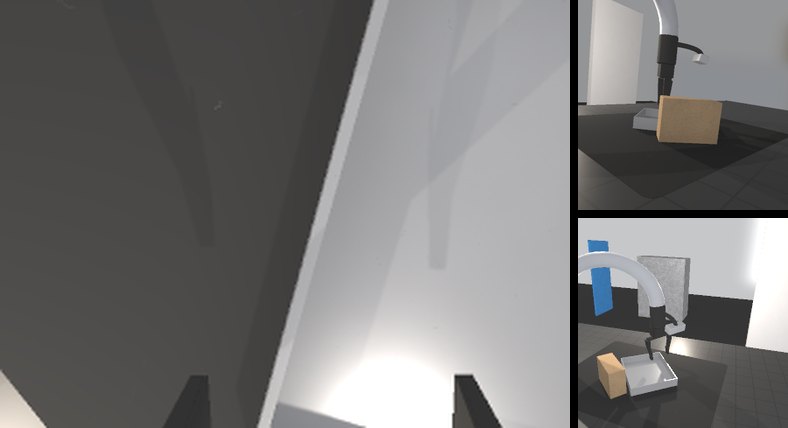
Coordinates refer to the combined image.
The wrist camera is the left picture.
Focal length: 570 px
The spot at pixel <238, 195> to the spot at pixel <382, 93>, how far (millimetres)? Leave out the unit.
57
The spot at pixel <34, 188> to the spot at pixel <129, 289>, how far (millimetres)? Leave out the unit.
46
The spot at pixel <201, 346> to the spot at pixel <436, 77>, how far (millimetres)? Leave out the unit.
121
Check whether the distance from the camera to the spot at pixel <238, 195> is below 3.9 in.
Nope.
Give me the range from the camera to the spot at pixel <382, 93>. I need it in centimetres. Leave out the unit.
16.9
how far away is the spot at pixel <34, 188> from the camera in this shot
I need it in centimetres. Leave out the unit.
19.5
